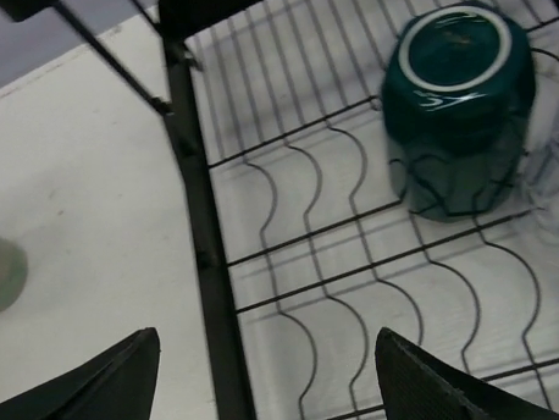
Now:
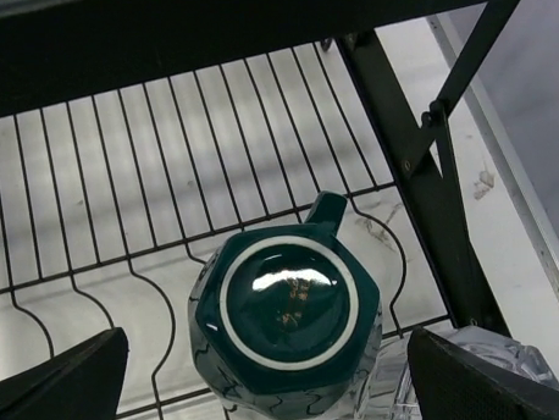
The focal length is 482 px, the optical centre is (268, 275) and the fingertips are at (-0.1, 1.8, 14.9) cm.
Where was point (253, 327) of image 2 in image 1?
[432, 70]
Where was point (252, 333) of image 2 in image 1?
[432, 74]
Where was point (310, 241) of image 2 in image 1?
[466, 7]
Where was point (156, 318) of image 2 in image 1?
[350, 157]
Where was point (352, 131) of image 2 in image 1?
out of view
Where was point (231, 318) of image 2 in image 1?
[414, 70]
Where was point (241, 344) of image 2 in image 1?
[425, 84]
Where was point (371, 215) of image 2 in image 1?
[538, 51]
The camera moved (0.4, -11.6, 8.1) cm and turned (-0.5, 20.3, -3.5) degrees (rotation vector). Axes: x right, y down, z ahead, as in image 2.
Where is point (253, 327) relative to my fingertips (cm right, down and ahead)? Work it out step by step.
Match in image 1: (432, 70)
Lens distortion: small
With the camera's turn undone = (432, 70) rotated by (0.5, -20.3, 3.5) degrees = (267, 82)
Parallax in y = 82 - 327 = -245 px
Pixels from centre = 82 - 275 = -193 px
Depth = (focal length * move down - pixels from centre * move ahead) / parallax = (482 * (-11.6) - (-193) * 8.1) / (-245) = (-5591.2 - (-1563.3)) / (-245) = -4027.9 / (-245) = 16.4 cm
Right of the camera = (x - centre x) * depth / focal length = (253 - 268) * 16.4 / 482 = -0.5 cm
Down from the camera = (y - centre y) * depth / focal length = (327 - 275) * 16.4 / 482 = 1.8 cm
From the fingertips = (right, down, depth) - fingertips = (-0.5, 1.8, 16.4) - (-0.1, 1.8, 14.9) = (-0.4, 0.0, 1.5) cm
Is that point where the fingertips would close? maybe
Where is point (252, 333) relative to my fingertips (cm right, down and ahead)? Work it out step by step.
Match in image 1: (432, 74)
Lens distortion: small
With the camera's turn undone = (432, 74) rotated by (0.5, -20.3, 3.5) degrees = (267, 85)
Parallax in y = 85 - 333 = -248 px
Pixels from centre = 85 - 275 = -190 px
Depth = (focal length * move down - pixels from centre * move ahead) / parallax = (482 * (-11.6) - (-190) * 8.1) / (-248) = (-5591.2 - (-1539)) / (-248) = -4052.2 / (-248) = 16.3 cm
Right of the camera = (x - centre x) * depth / focal length = (252 - 268) * 16.3 / 482 = -0.5 cm
Down from the camera = (y - centre y) * depth / focal length = (333 - 275) * 16.3 / 482 = 2.0 cm
From the fingertips = (right, down, depth) - fingertips = (-0.5, 2.0, 16.3) - (-0.1, 1.8, 14.9) = (-0.4, 0.2, 1.4) cm
Is that point where the fingertips would close? maybe
